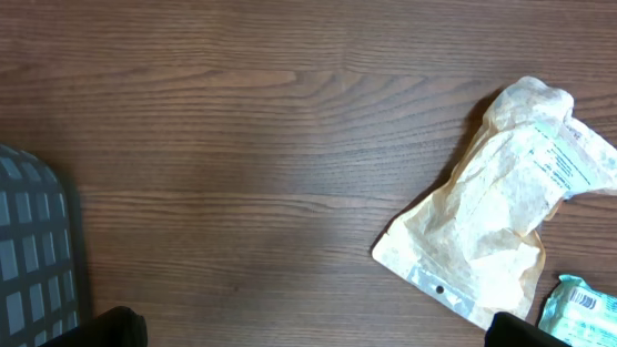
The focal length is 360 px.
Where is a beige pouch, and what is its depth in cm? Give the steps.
Position in the image: (459, 245)
Edges: (429, 293), (587, 128)
Apparent size = √((587 − 429)² + (293 − 128)²) = 228 px
Physical size ≈ 20.8 cm
Depth = focal length × physical size / apparent size = 360 × 20.8 / 228 = 32.8 cm
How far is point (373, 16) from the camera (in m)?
0.36
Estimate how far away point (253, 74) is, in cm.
35.8
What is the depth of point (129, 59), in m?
0.35
